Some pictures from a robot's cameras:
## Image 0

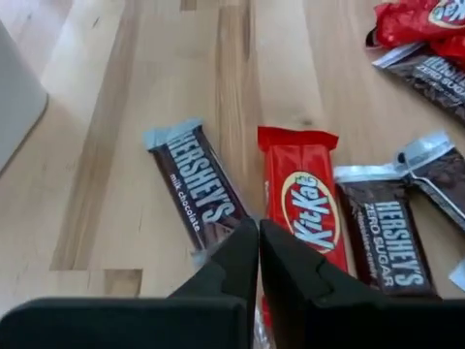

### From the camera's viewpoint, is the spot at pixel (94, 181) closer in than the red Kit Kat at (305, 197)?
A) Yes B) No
B)

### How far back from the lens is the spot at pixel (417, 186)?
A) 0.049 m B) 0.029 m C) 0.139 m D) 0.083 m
C)

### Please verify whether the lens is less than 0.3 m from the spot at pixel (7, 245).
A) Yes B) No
A)

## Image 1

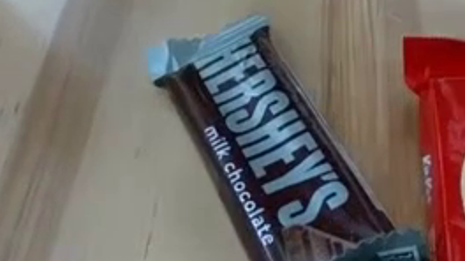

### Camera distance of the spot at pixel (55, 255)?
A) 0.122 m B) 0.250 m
A)

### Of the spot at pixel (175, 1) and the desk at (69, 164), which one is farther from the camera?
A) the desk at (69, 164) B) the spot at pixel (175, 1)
B)

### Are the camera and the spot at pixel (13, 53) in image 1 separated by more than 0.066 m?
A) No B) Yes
B)

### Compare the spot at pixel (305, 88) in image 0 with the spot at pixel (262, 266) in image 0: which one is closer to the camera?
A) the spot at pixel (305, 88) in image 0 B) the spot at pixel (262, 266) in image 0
B)

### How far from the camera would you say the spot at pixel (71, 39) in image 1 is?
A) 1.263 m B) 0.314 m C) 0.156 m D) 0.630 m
C)

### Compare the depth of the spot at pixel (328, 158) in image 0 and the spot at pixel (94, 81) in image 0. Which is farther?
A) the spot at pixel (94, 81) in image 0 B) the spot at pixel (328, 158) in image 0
A)

